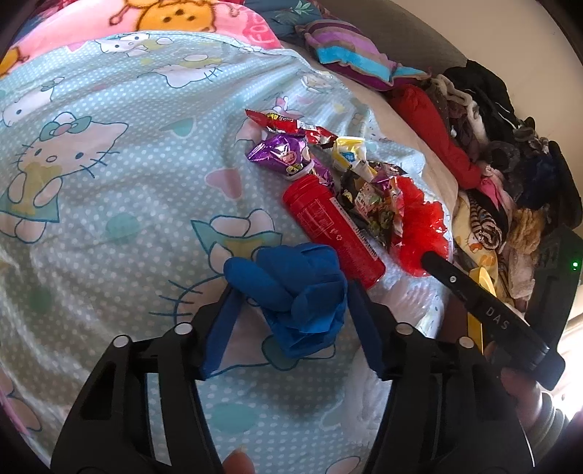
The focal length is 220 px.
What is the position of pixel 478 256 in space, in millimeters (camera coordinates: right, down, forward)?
(800, 103, 709)

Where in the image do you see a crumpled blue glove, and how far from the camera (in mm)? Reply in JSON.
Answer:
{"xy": [299, 292], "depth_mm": 97}

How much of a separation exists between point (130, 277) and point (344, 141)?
0.22 m

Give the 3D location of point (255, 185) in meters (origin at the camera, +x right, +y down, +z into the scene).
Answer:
(-0.026, -0.034, 0.159)

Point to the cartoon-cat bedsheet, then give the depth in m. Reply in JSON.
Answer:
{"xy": [109, 190], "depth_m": 0.105}

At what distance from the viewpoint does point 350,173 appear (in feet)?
0.64

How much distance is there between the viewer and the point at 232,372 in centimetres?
9.6

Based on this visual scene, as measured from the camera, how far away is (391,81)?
0.63 meters

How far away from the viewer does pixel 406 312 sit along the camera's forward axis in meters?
0.14

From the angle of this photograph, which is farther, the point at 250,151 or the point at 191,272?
the point at 250,151

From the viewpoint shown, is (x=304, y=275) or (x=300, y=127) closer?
(x=304, y=275)

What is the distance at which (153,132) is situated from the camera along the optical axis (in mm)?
138

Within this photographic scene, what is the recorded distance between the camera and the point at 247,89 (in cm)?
21.2

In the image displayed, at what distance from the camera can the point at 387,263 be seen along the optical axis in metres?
0.20

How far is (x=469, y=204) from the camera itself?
0.74 meters

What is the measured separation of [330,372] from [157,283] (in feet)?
0.38

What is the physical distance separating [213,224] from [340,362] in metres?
0.12

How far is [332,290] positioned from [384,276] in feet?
0.36

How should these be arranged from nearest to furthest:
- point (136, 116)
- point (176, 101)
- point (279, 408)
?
point (279, 408) < point (136, 116) < point (176, 101)
